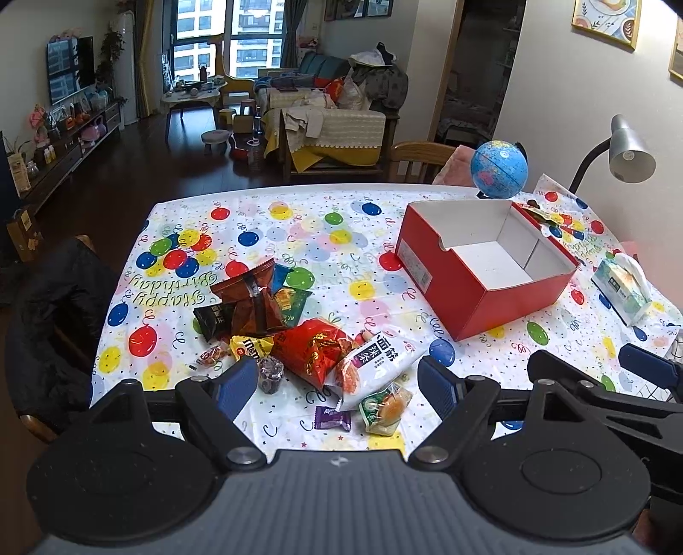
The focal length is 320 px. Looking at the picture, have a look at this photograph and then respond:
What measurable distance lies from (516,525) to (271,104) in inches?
111.98

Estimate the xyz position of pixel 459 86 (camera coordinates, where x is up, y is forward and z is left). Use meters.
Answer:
(3.270, 4.267, -2.003)

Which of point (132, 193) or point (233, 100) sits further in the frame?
point (233, 100)

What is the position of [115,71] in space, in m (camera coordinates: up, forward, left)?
(2.874, 2.774, 3.009)

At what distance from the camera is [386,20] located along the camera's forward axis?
1.92m

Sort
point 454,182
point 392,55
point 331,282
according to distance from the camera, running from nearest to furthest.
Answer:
point 331,282 < point 454,182 < point 392,55

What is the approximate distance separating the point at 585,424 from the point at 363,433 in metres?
0.32

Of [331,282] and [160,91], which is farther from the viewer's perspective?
[160,91]

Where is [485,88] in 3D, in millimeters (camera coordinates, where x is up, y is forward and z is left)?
(2521, 3221, -1887)

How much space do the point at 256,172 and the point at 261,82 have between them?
1914mm

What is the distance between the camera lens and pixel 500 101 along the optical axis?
265.5cm

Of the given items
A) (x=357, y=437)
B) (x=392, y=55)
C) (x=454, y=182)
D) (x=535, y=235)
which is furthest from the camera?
(x=392, y=55)

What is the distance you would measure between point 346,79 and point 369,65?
34.9cm

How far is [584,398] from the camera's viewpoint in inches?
3.88

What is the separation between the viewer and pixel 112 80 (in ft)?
9.14

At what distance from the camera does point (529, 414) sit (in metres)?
0.07

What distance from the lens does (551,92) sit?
89.8 cm

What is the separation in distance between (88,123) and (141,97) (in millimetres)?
1368

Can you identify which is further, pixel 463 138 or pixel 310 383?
pixel 463 138

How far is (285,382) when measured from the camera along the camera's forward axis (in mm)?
378

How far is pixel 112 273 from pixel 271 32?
4.81 meters

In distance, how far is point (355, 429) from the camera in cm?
34.4

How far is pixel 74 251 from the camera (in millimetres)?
490
